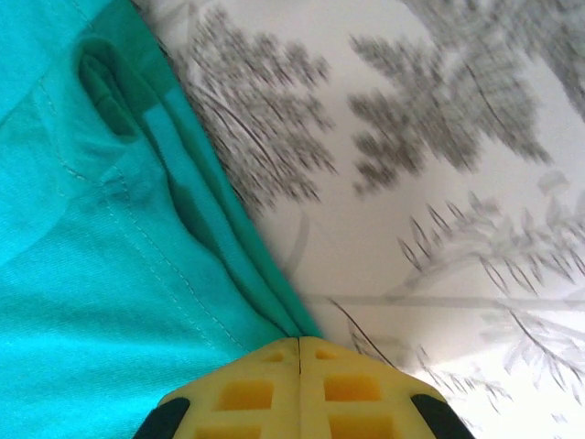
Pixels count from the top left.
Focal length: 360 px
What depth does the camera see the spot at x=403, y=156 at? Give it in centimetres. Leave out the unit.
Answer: 8.0
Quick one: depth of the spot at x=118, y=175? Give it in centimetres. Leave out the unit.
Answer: 8.9
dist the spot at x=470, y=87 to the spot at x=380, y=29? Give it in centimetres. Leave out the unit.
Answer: 2.2
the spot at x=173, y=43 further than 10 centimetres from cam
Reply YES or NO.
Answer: NO
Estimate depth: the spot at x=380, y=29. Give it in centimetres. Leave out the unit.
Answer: 7.5
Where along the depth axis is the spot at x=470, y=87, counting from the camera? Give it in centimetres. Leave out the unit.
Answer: 7.4
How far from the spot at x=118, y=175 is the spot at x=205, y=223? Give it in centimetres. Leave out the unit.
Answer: 2.5
